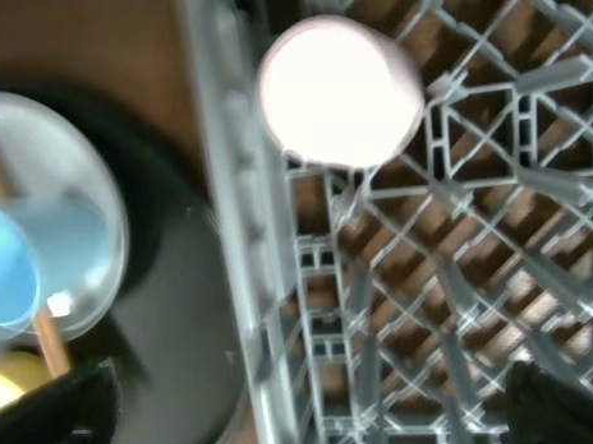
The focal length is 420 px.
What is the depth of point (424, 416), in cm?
30.4
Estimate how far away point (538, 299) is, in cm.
27.1
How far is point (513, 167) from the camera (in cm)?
24.7
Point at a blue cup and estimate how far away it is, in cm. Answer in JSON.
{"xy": [13, 253], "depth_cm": 24.2}
